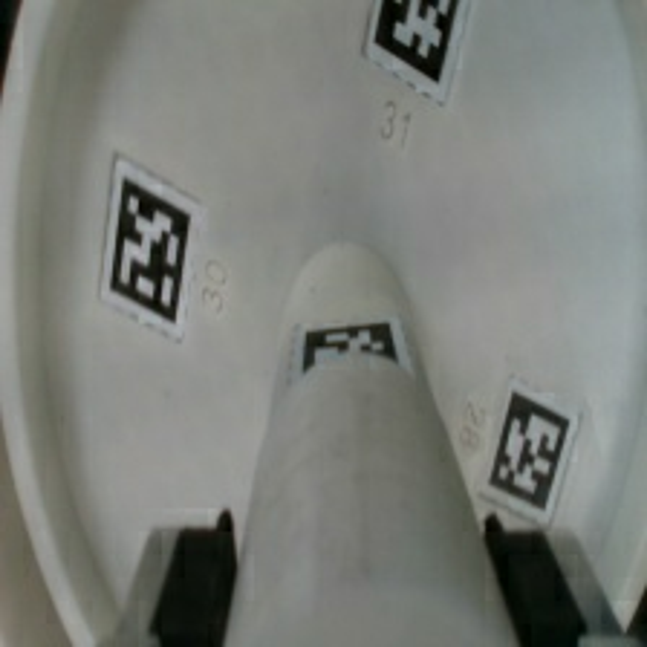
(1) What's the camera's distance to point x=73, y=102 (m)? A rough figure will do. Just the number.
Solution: 0.13
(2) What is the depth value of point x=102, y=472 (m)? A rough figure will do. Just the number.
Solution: 0.16
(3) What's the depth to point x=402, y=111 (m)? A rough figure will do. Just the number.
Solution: 0.14
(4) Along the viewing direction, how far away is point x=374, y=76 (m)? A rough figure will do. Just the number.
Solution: 0.13
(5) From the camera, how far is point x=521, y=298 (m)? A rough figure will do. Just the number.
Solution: 0.15
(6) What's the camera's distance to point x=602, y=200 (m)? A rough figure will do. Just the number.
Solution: 0.14
